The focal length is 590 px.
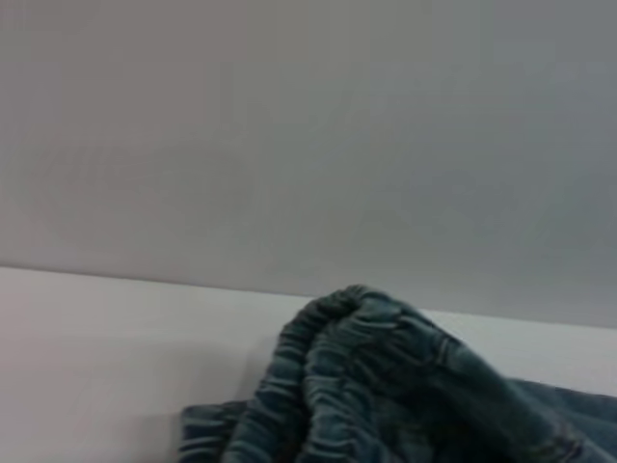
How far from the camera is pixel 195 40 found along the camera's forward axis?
0.24m

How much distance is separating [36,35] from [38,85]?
21mm

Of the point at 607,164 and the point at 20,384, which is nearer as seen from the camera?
the point at 20,384

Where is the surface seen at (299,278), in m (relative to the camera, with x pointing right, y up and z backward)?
(-0.001, -0.025, -0.344)

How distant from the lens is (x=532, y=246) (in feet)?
1.18

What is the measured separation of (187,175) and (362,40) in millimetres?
102

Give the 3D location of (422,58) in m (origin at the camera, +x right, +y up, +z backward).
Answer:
(0.053, 0.077, -0.257)

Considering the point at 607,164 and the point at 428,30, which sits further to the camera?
the point at 607,164

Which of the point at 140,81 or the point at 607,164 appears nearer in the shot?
the point at 140,81

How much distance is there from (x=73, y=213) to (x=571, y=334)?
34.3 centimetres

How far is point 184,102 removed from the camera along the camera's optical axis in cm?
25.5

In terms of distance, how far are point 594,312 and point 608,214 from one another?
0.10 metres

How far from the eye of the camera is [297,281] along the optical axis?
0.35 meters

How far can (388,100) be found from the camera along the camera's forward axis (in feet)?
0.89

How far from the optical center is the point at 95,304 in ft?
0.96

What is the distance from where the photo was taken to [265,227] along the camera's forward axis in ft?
1.03

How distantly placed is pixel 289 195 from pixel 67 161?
0.11 meters

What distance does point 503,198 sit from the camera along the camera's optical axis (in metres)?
0.33

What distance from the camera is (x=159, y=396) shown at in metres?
0.26

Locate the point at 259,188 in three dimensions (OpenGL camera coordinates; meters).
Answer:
(-0.020, 0.023, -0.294)

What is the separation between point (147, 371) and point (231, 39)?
152 mm
